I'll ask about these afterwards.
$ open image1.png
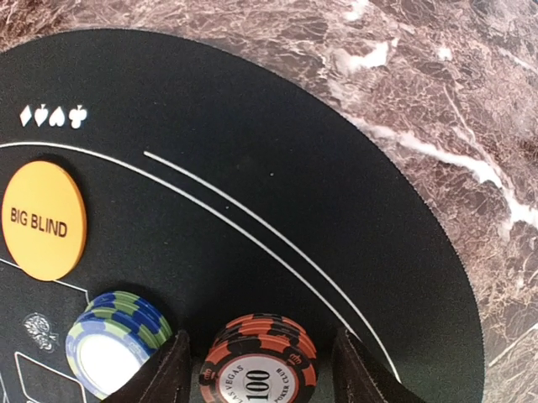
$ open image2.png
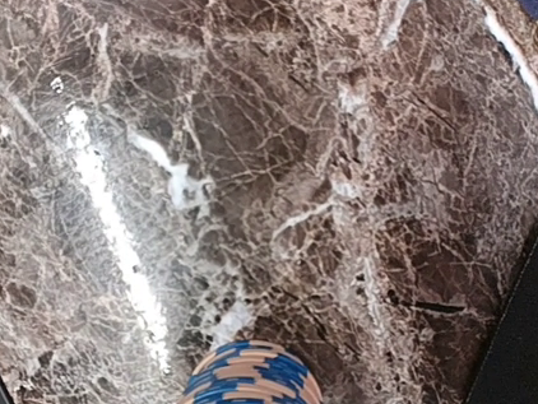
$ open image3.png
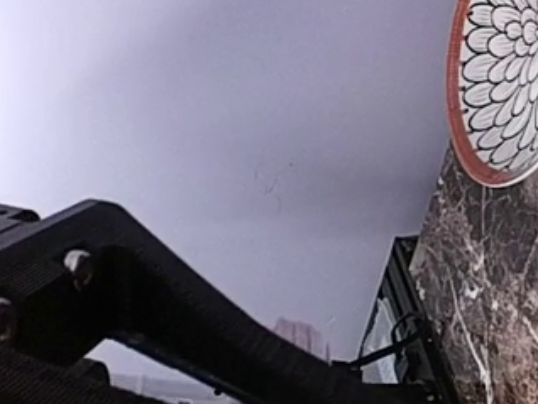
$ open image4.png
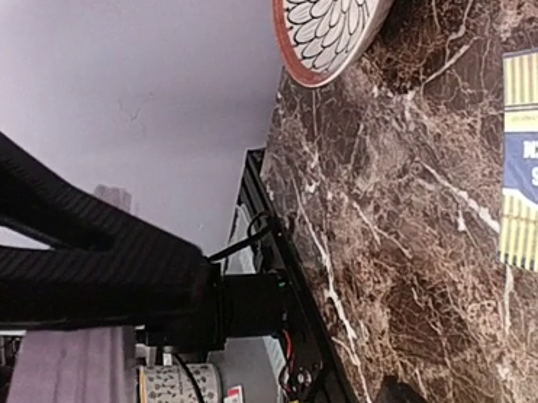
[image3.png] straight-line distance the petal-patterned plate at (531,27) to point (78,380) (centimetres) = 37.7
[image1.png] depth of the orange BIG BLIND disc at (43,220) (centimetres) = 9.2
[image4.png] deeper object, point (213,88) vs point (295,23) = point (213,88)
